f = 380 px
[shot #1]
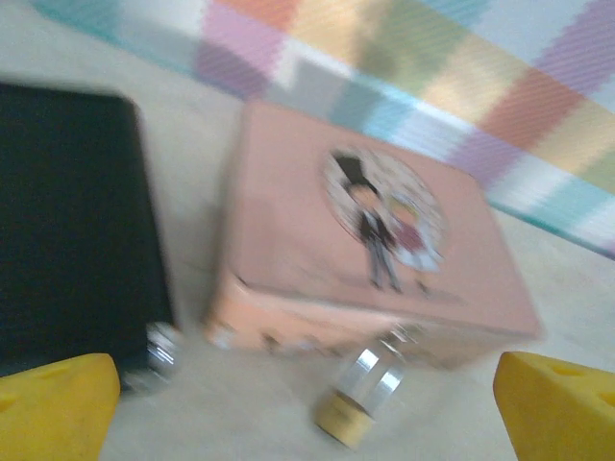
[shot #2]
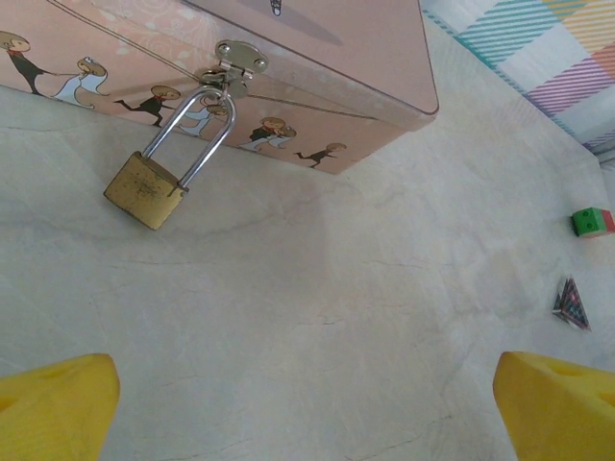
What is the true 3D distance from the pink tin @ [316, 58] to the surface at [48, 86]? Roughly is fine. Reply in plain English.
Approximately 123 mm.
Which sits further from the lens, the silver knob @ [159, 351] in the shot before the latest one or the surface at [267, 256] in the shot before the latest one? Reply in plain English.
The surface at [267, 256] in the shot before the latest one is farther.
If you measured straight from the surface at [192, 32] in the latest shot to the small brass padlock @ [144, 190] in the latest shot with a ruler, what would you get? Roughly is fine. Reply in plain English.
Around 72 mm, point to point.
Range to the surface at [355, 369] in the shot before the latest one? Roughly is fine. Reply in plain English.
Close to 296 mm.
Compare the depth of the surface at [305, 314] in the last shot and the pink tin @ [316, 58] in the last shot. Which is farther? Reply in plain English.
The surface at [305, 314] in the last shot, I'd say.
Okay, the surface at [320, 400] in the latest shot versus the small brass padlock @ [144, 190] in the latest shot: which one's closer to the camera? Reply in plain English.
The small brass padlock @ [144, 190] in the latest shot is closer to the camera.
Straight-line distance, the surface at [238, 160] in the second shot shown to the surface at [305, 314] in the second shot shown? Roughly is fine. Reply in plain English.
102 mm
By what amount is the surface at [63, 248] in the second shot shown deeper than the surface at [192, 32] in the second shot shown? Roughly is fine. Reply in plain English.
22 mm more distance.
